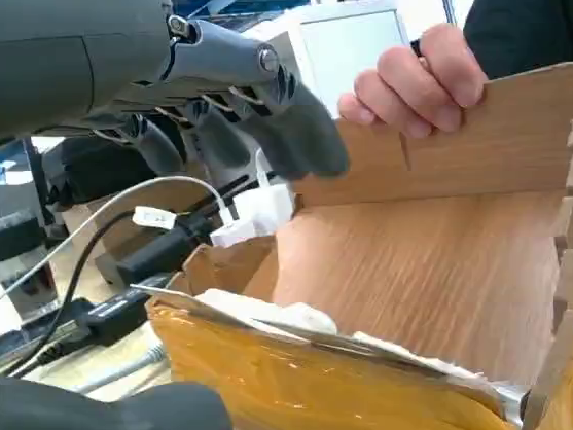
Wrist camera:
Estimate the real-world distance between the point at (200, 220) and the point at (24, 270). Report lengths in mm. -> 264 millimetres
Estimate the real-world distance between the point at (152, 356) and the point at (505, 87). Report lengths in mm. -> 285 millimetres
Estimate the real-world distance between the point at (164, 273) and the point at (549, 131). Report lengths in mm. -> 382 millimetres
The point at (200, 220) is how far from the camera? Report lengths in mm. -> 544 millimetres
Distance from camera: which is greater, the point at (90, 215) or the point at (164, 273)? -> The point at (90, 215)
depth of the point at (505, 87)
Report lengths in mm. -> 236 millimetres
